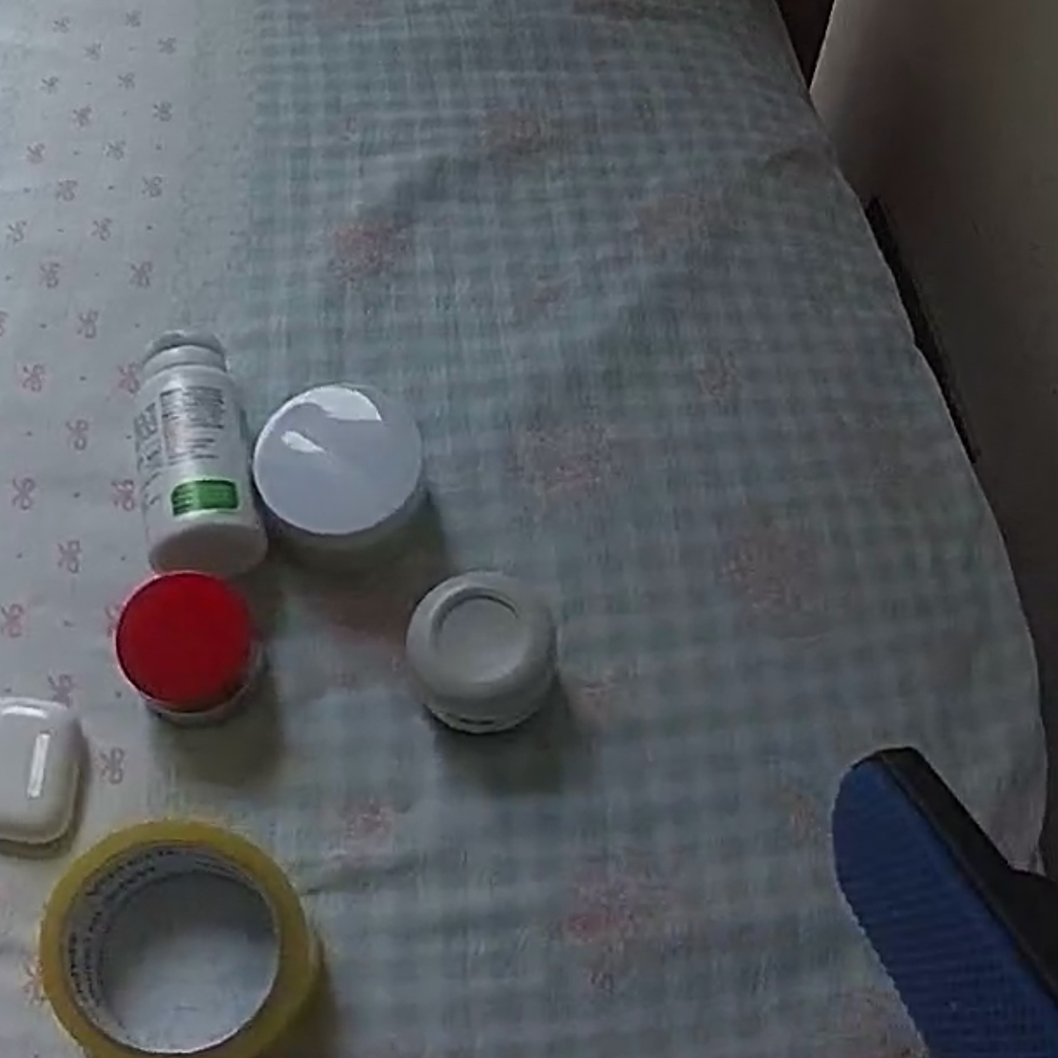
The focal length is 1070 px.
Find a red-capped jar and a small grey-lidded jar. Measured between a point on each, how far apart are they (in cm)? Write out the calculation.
Red-capped jar: pixel (184, 639), depth ≈ 38.6 cm
Small grey-lidded jar: pixel (479, 647), depth ≈ 37.5 cm
Gap in the image plane ≈ 10.8 cm
Depth gap = 38.6 - 37.5 = 1.1 cm
Distance = sqrt(gap in the image plane^2 + depth gap^2) = sqrt(10.8^2 + 1.1^2) = 10.9 cm
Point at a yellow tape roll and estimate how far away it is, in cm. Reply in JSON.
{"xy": [184, 953], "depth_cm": 35.7}
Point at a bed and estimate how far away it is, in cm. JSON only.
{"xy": [550, 240], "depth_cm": 52.3}
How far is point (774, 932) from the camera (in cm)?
35.2
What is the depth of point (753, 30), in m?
0.638
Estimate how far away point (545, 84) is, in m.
0.582
